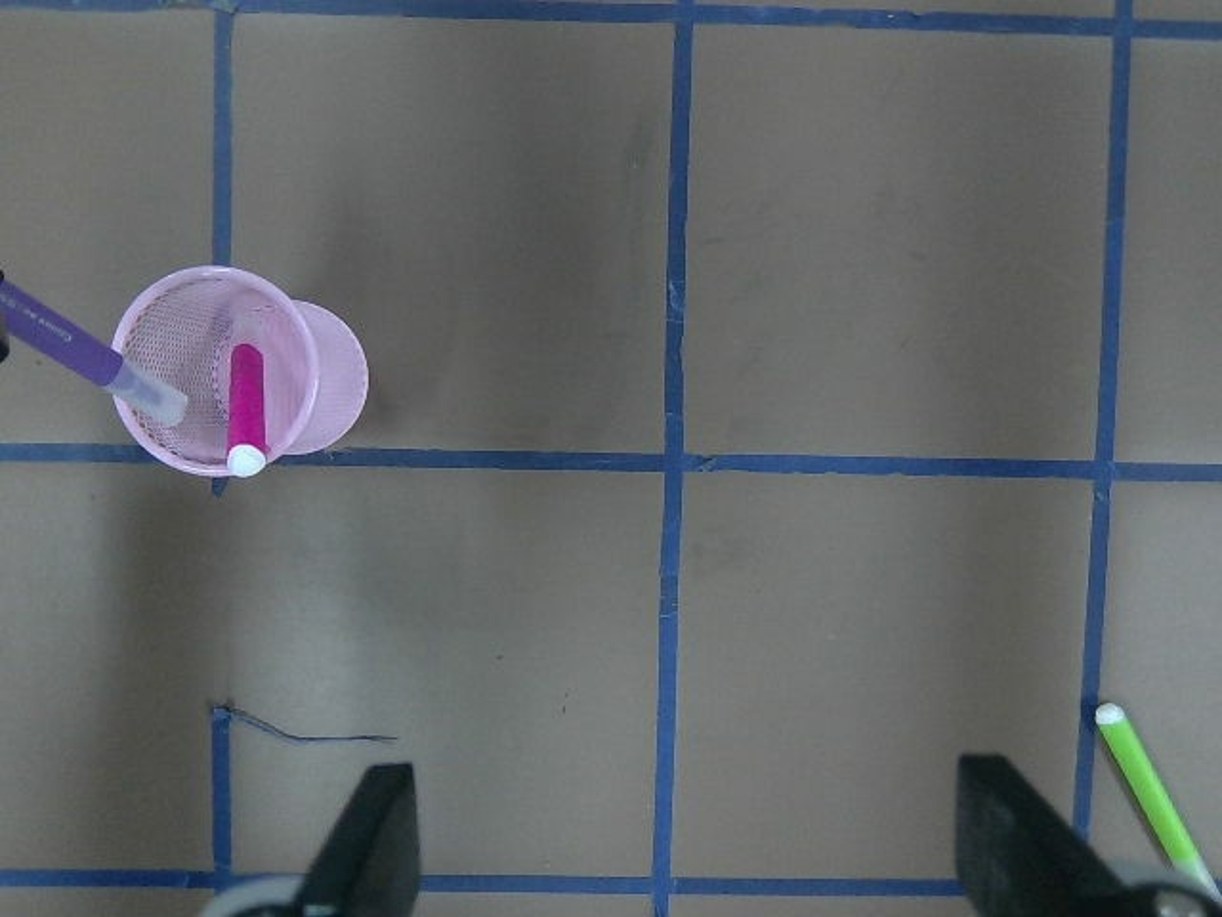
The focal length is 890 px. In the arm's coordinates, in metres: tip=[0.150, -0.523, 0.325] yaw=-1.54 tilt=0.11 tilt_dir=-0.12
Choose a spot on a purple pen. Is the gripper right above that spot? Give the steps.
Purple pen: at (35, 323)
Where the gripper would land: (629, 564)
Offset right in the picture ≈ -0.215 m
Offset up in the picture ≈ 0.111 m
Picture right, in the arm's axes = (cos(yaw), sin(yaw)) = (cos(-1.54), sin(-1.54)) = (0.031, -1.000)
Picture up, in the arm's axes = (-sin(yaw), cos(yaw)) = (1.000, 0.031)
Move = offset right × picture right + offset up × picture up = -0.215 × (0.031, -1.000) + 0.111 × (1.000, 0.031) = (0.104, 0.218) m
New position = tip + move = (0.150, -0.523) + (0.104, 0.218) = (0.254, -0.305) m
Distance to move = √(0.104² + 0.218²) = 0.242 m
Lined up (within 0.02 m)? 0.242 ≥ 0.02, so no
